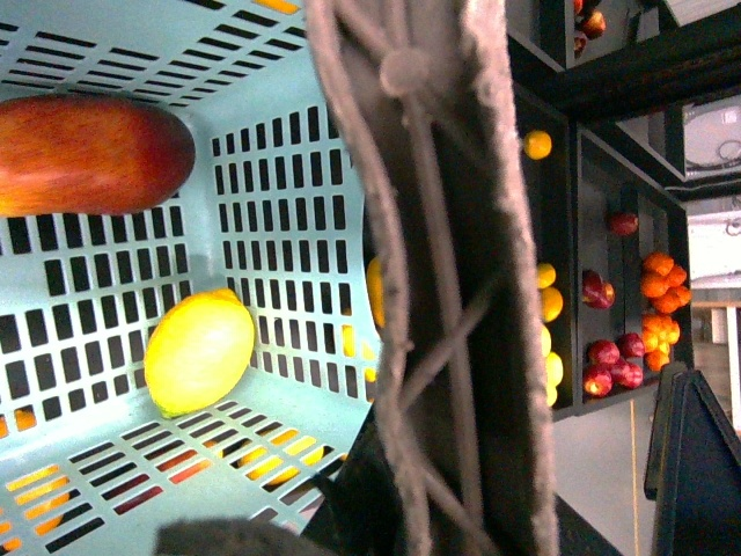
From the image, the width of the lemon at [199, 350] is estimated at 7cm.
The basket at [263, 222] sits 30cm from the camera.
